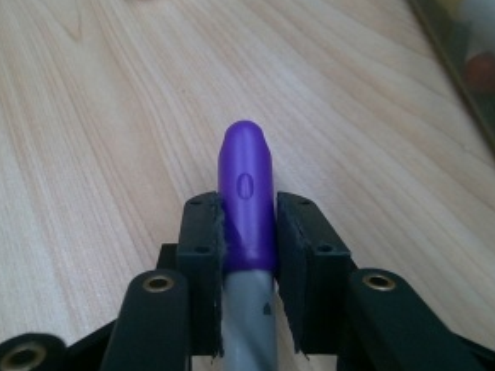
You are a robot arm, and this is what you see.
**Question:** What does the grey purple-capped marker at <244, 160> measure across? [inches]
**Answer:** 0.5in

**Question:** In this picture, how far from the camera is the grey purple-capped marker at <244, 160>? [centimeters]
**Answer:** 10.0cm

